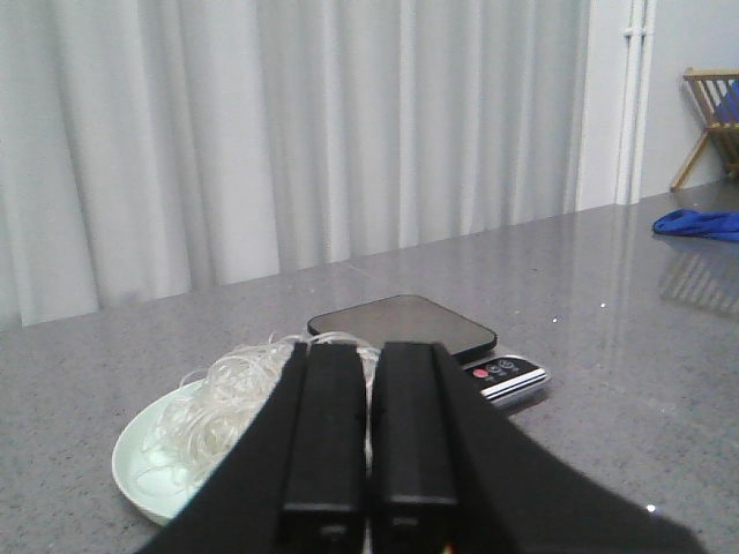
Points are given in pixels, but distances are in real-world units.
As the crow flies, the spot at (217, 291) to the spot at (620, 167) is 0.901m.
From the look of it, the spot at (217, 291) is 0.758m from the camera.
In this image, the depth of the spot at (365, 212) is roughly 0.914m.
The image puts the spot at (322, 174) at a depth of 0.851m.
Measured from the camera, the spot at (446, 124) is 0.963m away.
In the comparison between the spot at (113, 66) and the spot at (620, 167), the closer to the camera is the spot at (113, 66).
